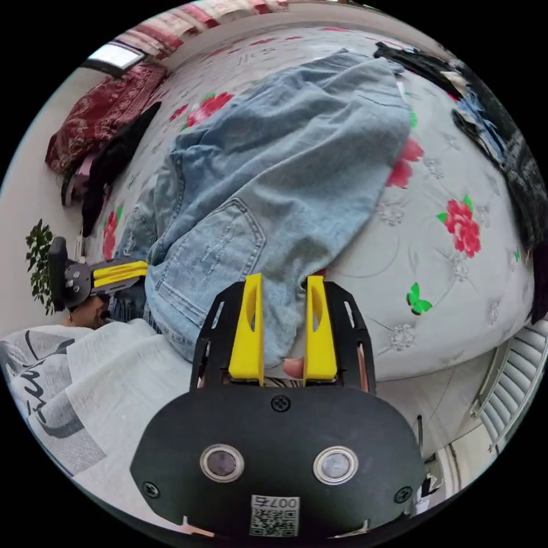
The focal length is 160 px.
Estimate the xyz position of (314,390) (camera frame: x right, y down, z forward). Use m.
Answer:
(0.014, 0.039, 0.048)

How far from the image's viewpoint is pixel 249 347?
0.228 ft

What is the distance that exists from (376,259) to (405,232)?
54 millimetres

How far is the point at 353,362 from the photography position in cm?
6.1

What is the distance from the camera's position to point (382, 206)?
162 mm

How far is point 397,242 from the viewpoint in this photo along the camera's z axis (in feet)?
0.514

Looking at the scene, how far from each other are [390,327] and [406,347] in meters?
0.034

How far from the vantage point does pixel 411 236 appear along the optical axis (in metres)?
0.148

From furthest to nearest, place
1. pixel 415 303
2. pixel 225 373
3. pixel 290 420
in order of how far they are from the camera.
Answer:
pixel 415 303 → pixel 225 373 → pixel 290 420

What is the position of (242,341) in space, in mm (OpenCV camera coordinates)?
(-15, 29, 72)

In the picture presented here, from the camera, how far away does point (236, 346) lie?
7.0cm

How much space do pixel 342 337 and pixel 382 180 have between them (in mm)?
204

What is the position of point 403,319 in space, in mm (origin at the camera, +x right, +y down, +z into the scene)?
(149, 46, 147)

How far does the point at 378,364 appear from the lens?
0.154 metres

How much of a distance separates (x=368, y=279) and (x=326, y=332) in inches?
5.19

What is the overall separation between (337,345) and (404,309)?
0.144m

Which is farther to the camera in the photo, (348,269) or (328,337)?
(348,269)

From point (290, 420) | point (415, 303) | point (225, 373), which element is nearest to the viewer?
point (290, 420)

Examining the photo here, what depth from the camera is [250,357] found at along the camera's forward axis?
2.59 inches

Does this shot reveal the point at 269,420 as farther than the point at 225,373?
No

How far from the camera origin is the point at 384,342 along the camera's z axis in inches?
6.09

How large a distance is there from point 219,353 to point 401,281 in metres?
0.196
